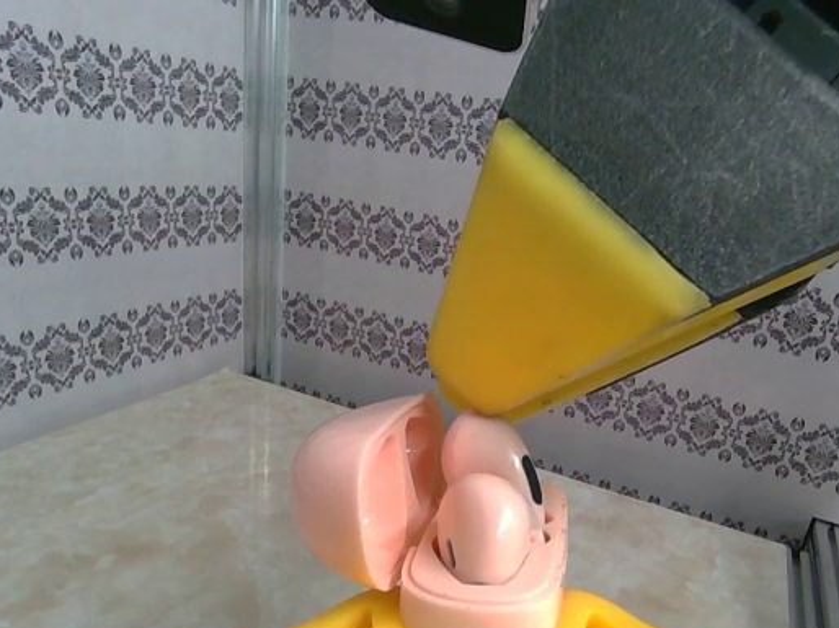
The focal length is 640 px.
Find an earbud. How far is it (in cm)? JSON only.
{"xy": [485, 514], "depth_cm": 7.7}
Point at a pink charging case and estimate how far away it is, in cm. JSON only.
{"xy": [369, 488], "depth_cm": 7.9}
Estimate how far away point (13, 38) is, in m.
0.543
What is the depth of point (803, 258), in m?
0.077
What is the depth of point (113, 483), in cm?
57.7
